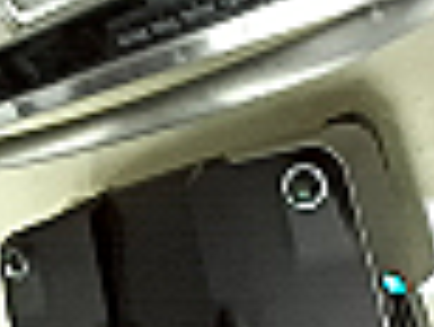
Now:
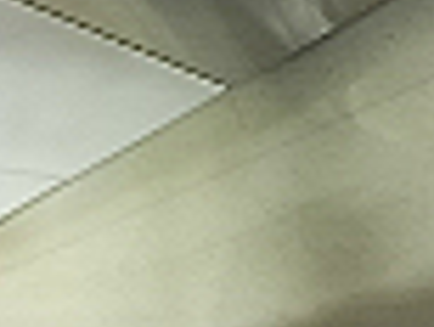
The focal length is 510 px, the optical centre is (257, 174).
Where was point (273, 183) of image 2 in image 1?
hidden
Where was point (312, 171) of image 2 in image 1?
hidden
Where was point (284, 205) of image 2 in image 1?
hidden
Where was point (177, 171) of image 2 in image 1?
hidden
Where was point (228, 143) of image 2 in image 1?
out of view
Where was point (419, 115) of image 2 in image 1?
out of view
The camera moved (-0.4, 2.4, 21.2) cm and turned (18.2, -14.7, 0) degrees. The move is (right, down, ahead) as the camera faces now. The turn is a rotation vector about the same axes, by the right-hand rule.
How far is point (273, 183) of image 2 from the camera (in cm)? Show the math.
Match in image 1: hidden, so can't triangulate
Depth by eye ≈ 88.6 cm
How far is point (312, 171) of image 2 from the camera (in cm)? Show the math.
Match in image 1: hidden, so can't triangulate
Depth by eye ≈ 84.2 cm
